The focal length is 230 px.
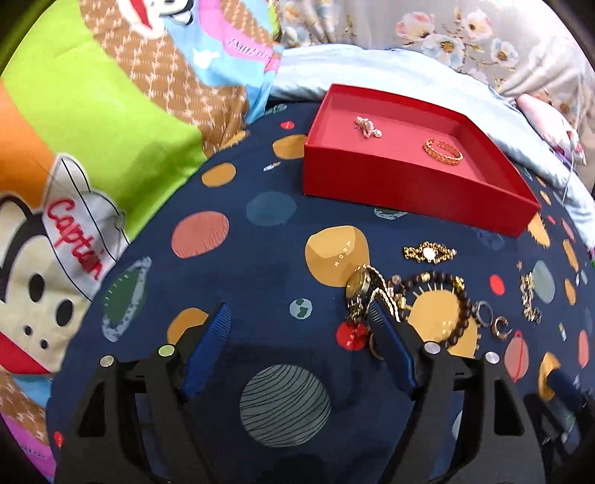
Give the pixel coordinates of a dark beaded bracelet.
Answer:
(457, 305)

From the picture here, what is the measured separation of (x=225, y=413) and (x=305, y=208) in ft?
0.516

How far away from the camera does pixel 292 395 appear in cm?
10.1

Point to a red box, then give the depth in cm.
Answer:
(391, 186), 16.7 cm

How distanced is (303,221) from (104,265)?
18.7 cm

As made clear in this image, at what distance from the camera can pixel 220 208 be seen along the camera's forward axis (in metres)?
0.187

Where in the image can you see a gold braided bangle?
[443, 149]

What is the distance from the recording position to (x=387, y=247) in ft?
0.527

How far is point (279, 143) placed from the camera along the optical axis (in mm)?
257

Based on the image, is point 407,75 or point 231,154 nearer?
point 231,154

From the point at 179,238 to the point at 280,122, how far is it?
0.739 ft

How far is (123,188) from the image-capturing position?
0.153m

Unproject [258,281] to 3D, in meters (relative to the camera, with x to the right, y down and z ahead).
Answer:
(-0.025, 0.025, 0.144)

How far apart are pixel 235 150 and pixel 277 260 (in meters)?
0.165

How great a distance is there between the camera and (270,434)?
8.6 cm

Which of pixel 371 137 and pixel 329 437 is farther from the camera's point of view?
pixel 371 137

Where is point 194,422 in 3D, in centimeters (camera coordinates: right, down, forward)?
(-5.6, 9.8, 8.6)

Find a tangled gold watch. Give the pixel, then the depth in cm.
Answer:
(363, 289), 12.6 cm

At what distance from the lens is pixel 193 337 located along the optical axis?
7.9cm

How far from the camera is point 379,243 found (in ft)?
0.534

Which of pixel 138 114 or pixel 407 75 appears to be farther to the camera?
pixel 407 75
